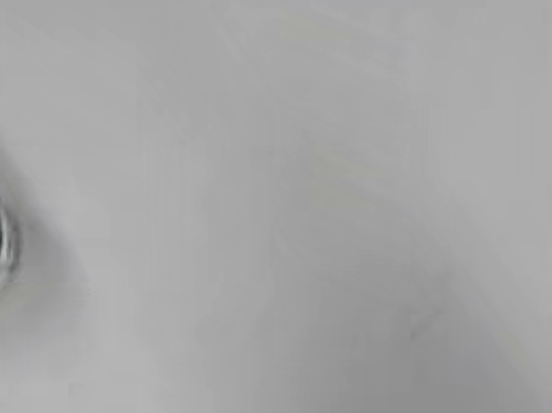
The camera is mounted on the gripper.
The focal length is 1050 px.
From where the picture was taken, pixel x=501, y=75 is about 18.1 inches away.
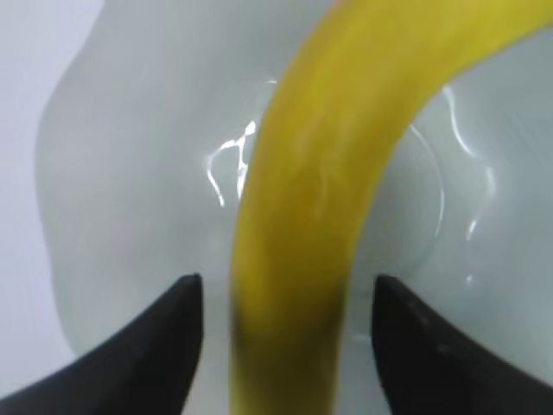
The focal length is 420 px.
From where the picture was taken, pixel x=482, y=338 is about 7.7 inches away.
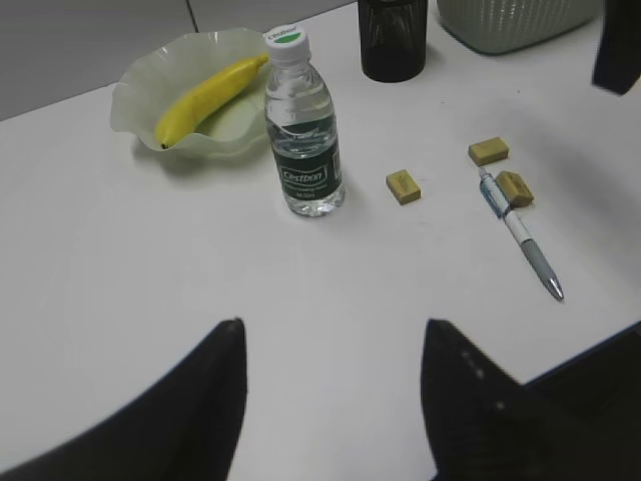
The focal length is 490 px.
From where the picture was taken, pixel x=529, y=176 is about 18.3 inches away.
